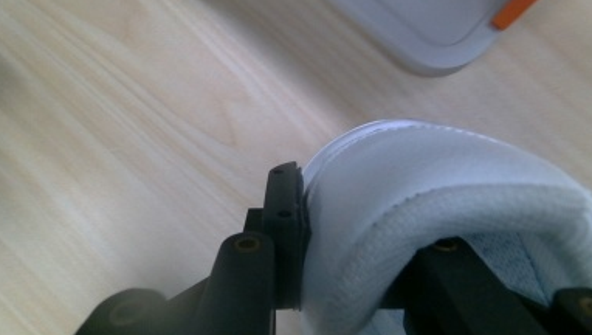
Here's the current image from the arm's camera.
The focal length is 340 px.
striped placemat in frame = false
the white padded collar @ column 431, row 216 camera range (centimetres) = 7.2
distance between point column 219, row 103 and point column 335, row 129 (centimetres) = 6.0
